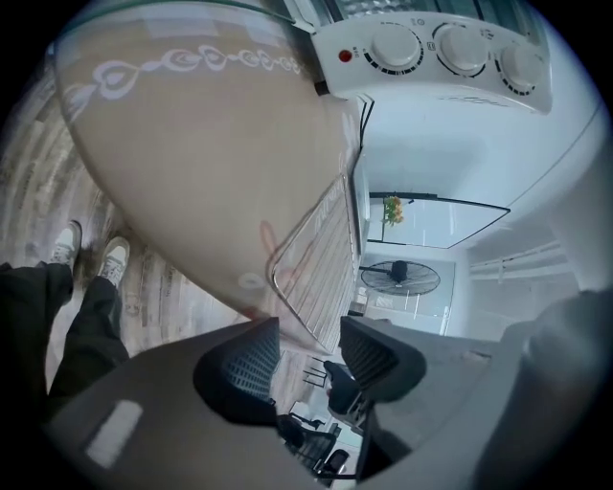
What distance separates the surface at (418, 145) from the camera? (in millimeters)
Approx. 641 millimeters.
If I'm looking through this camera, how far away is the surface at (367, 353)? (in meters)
Approx. 0.063 meters.
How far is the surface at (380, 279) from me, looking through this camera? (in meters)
Approx. 1.402 meters.
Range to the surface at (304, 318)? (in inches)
Approx. 5.9 inches.
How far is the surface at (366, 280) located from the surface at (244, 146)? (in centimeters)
Approx. 161.6 centimeters.
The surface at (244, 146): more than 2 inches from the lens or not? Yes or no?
Yes.
